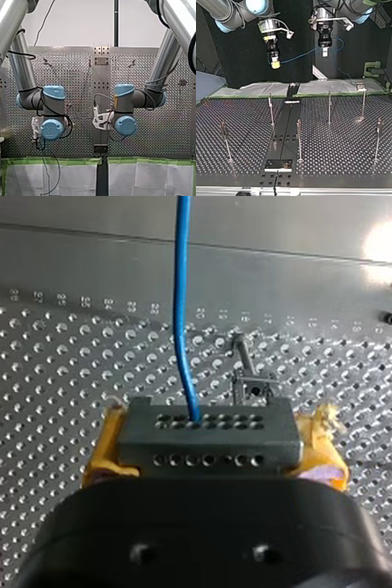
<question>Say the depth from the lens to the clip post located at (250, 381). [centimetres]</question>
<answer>33.0</answer>
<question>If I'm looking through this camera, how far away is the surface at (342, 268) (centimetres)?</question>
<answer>41.5</answer>
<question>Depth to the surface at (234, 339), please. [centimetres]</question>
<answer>43.7</answer>
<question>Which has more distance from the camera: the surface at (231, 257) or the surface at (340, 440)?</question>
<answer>surface at (340, 440)</answer>
